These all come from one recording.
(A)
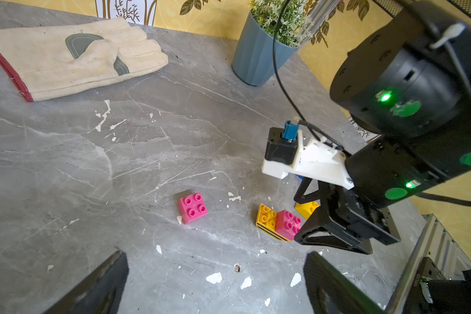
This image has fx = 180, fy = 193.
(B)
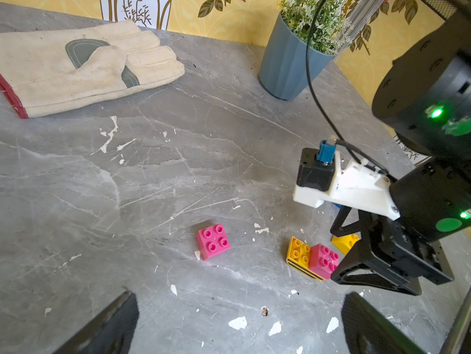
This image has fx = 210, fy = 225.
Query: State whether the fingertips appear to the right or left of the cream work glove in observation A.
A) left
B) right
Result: B) right
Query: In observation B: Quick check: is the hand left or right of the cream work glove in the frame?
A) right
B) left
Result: A) right
